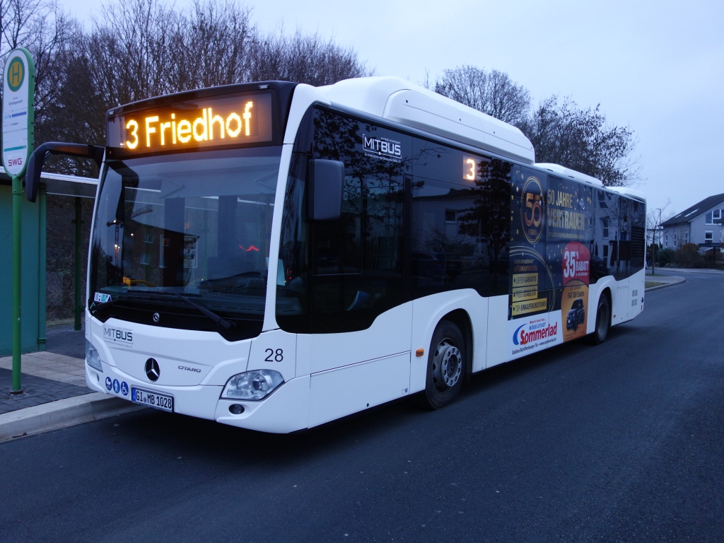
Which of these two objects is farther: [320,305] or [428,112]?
[428,112]

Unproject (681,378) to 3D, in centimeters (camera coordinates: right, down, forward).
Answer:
(444, 149, 795)

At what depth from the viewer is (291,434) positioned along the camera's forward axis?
4734 millimetres

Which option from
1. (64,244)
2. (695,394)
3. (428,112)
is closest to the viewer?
(428,112)

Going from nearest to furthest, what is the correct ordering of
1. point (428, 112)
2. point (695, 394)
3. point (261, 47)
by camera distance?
point (428, 112), point (695, 394), point (261, 47)

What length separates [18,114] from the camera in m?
6.01

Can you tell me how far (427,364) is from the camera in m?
5.80

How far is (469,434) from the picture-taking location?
543 cm

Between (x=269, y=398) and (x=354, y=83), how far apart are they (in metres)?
3.05

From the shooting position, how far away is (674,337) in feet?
38.9

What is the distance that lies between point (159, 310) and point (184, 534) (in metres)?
1.78

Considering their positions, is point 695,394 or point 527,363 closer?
point 695,394

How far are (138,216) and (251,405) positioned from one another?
1941 mm

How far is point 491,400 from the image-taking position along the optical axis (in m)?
6.70

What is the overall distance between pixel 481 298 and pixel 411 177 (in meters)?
1.88

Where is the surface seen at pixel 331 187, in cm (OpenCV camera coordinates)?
(-22, -61, 419)

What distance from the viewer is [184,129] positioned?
4680 millimetres

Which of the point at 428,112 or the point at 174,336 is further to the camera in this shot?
the point at 428,112

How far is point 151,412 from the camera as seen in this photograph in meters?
5.96

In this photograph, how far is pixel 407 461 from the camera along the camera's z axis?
4.71 meters

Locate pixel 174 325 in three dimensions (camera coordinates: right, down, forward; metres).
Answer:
(-1.46, 0.42, 4.48)

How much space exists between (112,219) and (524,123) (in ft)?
118

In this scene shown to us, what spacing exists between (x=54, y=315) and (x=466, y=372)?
34.3 ft
